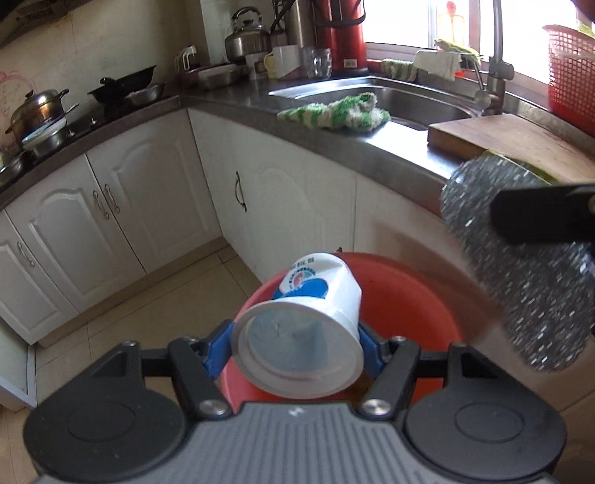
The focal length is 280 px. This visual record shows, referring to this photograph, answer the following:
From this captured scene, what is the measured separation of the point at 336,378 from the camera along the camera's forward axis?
11.9cm

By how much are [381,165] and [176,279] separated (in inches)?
41.71

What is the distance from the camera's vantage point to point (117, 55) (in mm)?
814

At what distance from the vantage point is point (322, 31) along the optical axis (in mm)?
561

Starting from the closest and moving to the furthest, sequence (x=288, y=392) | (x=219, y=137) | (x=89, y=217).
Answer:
1. (x=288, y=392)
2. (x=219, y=137)
3. (x=89, y=217)

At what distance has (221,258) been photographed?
1.164 m

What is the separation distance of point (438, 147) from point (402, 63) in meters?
0.541

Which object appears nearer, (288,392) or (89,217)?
(288,392)

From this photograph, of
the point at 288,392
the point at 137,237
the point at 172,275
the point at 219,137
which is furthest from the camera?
the point at 172,275

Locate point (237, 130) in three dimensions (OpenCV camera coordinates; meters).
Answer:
(-0.125, -0.269, 0.534)

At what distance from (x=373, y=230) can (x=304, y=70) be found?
1.797ft

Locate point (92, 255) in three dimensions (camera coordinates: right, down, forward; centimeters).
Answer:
(-79.6, -0.7, 86.8)

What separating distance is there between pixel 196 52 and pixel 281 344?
1320 mm

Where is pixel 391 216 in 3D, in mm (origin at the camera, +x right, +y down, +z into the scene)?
(108, -46, 296)

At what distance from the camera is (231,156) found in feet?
2.091

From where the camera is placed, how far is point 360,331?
119 mm

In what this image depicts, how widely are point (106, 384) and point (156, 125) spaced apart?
0.939 metres

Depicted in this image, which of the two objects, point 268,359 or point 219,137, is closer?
point 268,359

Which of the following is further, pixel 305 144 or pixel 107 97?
pixel 107 97

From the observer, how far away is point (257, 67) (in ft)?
2.208

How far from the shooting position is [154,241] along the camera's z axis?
100.1 cm

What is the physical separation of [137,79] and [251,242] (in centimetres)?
76.0

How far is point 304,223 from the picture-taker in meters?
0.490
